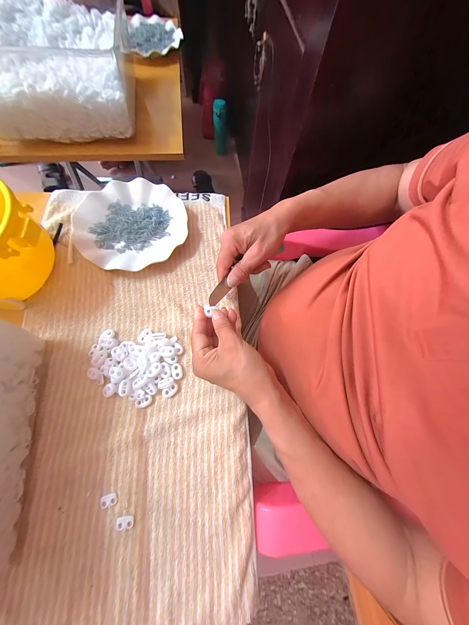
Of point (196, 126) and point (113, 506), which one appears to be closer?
point (113, 506)

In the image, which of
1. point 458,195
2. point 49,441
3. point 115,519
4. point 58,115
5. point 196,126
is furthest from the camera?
point 196,126

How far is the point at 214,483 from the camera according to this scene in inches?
10.51

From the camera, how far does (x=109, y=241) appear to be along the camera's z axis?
14.25 inches

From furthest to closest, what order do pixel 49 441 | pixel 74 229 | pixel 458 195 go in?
pixel 74 229
pixel 49 441
pixel 458 195

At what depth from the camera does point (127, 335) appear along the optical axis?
319 millimetres

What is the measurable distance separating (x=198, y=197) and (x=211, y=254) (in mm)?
130

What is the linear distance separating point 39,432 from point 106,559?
0.560 feet

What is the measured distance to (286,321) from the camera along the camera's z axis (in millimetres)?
291

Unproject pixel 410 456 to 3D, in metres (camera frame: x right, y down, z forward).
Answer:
(0.143, 0.118, 0.173)

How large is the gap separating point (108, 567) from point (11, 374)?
9.70 inches

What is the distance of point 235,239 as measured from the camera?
0.914 feet

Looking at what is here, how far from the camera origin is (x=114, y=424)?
0.283 meters

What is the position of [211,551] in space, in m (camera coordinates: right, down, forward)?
(-0.026, 0.278, 0.247)

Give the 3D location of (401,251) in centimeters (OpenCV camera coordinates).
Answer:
(16.3, -5.9, 20.7)

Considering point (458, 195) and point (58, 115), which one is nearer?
point (458, 195)

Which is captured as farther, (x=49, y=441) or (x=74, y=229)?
(x=74, y=229)

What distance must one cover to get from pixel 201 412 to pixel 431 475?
234mm

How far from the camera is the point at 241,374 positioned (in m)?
0.237

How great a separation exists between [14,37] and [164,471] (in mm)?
817

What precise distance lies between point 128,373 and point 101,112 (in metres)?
0.481

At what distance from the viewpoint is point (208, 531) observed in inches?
9.98

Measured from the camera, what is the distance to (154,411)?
0.951ft
